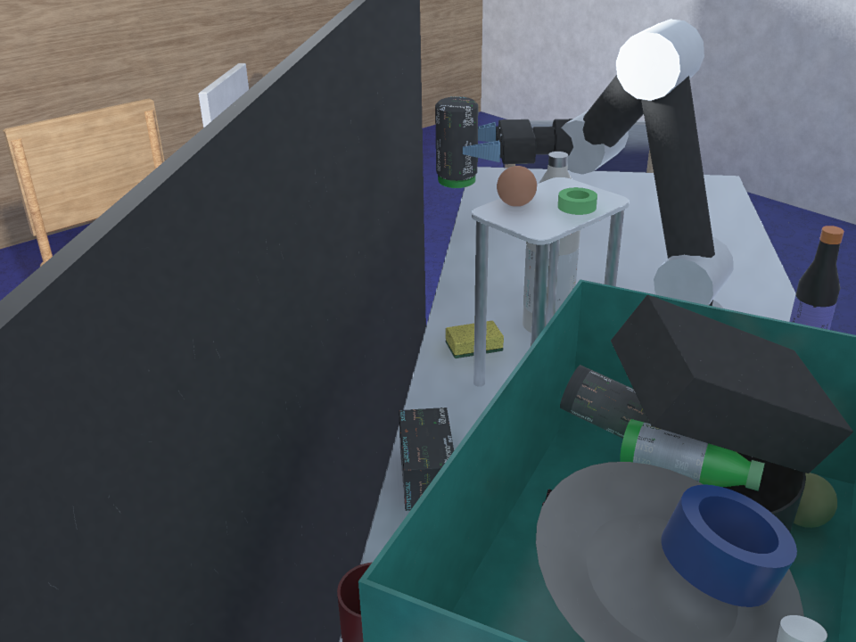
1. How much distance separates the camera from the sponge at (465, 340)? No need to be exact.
1.4 m
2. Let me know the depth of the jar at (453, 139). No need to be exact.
1.5 m
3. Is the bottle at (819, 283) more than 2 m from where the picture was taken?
no
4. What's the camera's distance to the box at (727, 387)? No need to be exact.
0.8 m
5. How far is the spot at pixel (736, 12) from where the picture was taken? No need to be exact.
3.8 m
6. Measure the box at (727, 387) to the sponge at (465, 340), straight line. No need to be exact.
0.6 m
